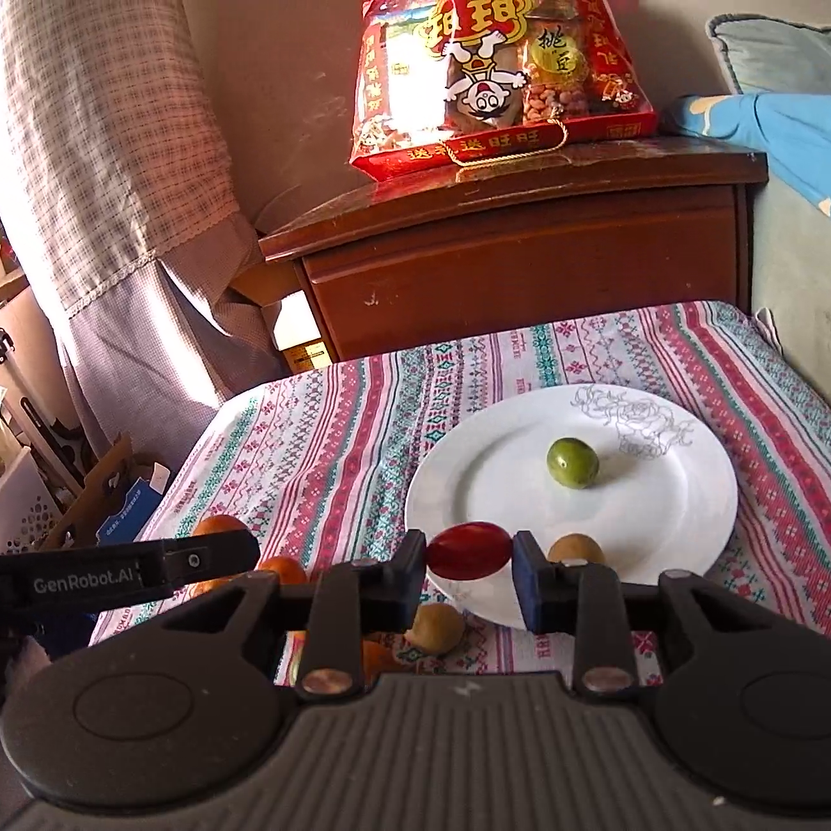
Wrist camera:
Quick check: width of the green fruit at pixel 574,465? 0.033 m
